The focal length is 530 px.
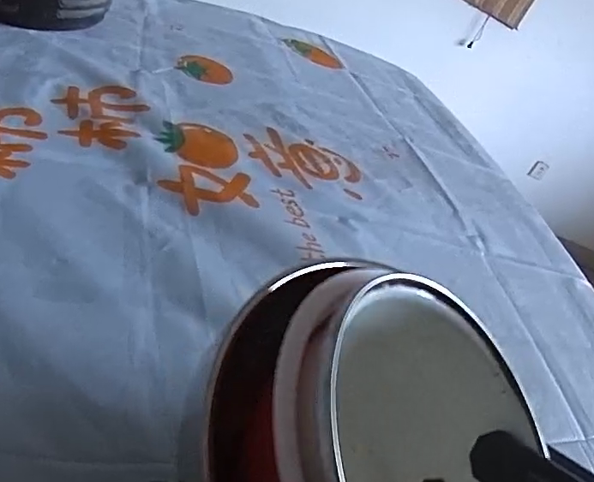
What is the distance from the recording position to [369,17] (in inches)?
70.92

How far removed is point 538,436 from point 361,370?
0.07 m

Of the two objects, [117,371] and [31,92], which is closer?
[117,371]

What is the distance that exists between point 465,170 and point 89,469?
47.8 cm

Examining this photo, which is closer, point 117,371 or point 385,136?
point 117,371

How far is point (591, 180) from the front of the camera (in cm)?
250.7

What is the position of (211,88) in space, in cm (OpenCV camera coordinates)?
(-7.0, -13.0, 42.4)

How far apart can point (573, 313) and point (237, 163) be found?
29.7 centimetres

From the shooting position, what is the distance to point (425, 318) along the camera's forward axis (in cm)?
15.2

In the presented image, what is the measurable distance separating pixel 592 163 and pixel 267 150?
261.7 centimetres

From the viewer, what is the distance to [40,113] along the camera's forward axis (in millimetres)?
301

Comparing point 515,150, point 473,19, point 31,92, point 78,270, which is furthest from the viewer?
point 515,150

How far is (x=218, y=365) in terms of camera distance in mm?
103

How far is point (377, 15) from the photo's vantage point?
1.80 metres

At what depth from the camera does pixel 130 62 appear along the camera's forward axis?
413mm

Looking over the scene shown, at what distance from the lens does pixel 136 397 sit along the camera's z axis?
0.18 meters

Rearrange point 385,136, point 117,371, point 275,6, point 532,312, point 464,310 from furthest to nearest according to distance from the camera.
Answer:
point 275,6, point 385,136, point 532,312, point 117,371, point 464,310

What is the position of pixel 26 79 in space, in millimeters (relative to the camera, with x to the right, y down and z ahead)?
(-189, -125, 328)

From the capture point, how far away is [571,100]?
217.9 centimetres

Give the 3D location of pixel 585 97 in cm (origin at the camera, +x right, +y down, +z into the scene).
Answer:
(134.3, -75.5, 217.1)

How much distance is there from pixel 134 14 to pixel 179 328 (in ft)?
1.44

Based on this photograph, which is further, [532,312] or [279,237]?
[532,312]

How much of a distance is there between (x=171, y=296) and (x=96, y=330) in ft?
0.13
